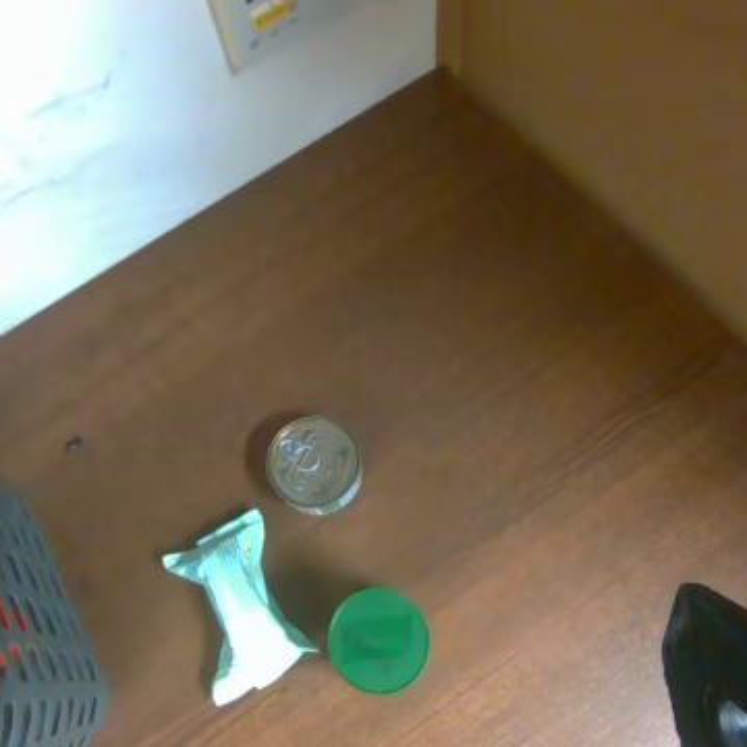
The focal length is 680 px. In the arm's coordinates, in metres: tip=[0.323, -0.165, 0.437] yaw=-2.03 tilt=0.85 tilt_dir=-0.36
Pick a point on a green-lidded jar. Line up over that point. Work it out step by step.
Green-lidded jar: pixel (380, 629)
Where the gripper would land: (390, 656)
Gap right in the picture ≈ -0.006 m
Gap up in the picture ≈ 0.016 m
Picture right, in the arm's axes = (cos(yaw), sin(yaw)) = (cos(-2.03), sin(-2.03)) = (-0.443, -0.896)
Picture up, in the arm's axes = (-sin(yaw), cos(yaw)) = (0.896, -0.443)
Move = gap right × picture right + gap up × picture up = -0.006 × (-0.443, -0.896) + 0.016 × (0.896, -0.443) = (0.017, -0.002) m
New position = tip + move = (0.323, -0.165) + (0.017, -0.002) = (0.340, -0.167) m
Distance to move = √(0.017² + (-0.002)²) = 0.017 m
Lined up already (within 0.02 m)? 0.017 < 0.02, so yes
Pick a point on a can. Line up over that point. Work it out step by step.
Can: pixel (316, 469)
Where the gripper would land: (390, 656)
Gap right in the picture ≈ -0.057 m
Gap up in the picture ≈ 0.137 m
Picture right, in the arm's axes = (cos(yaw), sin(yaw)) = (cos(-2.03), sin(-2.03)) = (-0.443, -0.896)
Picture up, in the arm's axes = (-sin(yaw), cos(yaw)) = (0.896, -0.443)
Move = gap right × picture right + gap up × picture up = -0.057 × (-0.443, -0.896) + 0.137 × (0.896, -0.443) = (0.148, -0.010) m
New position = tip + move = (0.323, -0.165) + (0.148, -0.010) = (0.471, -0.175) m
Distance to move = √(0.148² + (-0.010)²) = 0.148 m
Lined up already (within 0.02 m)? 0.148 ≥ 0.02, so no
